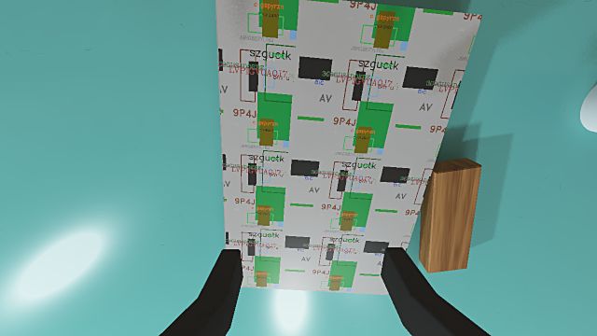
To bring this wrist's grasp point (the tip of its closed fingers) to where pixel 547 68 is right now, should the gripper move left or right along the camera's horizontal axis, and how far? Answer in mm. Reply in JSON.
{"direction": "right", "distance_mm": 181}

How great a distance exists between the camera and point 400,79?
6.31 inches

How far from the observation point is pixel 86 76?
17.4 cm

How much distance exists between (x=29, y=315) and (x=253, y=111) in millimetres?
363

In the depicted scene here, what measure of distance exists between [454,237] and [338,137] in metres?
0.143

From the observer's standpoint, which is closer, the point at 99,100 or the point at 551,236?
the point at 99,100

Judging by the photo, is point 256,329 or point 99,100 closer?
point 99,100

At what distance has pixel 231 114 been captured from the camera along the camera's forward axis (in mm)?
168

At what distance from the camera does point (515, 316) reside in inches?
10.93

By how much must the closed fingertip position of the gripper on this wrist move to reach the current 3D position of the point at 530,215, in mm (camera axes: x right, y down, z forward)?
(217, -4, 103)

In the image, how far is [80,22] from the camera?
16.2cm

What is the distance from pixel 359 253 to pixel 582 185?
21.3 cm

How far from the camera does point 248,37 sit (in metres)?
0.150

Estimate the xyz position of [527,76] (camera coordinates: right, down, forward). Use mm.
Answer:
(175, -69, 178)

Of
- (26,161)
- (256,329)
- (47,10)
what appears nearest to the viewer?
(47,10)

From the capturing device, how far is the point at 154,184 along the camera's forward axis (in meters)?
0.208

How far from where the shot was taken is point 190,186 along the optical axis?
8.24 inches

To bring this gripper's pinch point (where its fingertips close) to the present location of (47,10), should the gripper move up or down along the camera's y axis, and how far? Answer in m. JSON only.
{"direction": "up", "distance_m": 0.157}

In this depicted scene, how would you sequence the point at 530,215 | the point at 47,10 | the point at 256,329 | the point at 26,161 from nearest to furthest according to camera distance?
the point at 47,10 → the point at 26,161 → the point at 530,215 → the point at 256,329

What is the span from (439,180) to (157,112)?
0.757 feet

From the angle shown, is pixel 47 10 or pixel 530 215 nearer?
pixel 47 10

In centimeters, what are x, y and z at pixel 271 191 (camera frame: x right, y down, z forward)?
(-2.3, 2.0, 19.1)

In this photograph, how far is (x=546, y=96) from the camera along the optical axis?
183mm

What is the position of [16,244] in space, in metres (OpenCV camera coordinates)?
(-0.280, 0.076, 0.231)

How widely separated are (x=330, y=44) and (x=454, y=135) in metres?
0.130

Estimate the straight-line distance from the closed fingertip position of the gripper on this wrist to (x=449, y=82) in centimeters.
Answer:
15.1

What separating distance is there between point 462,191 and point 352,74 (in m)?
0.133
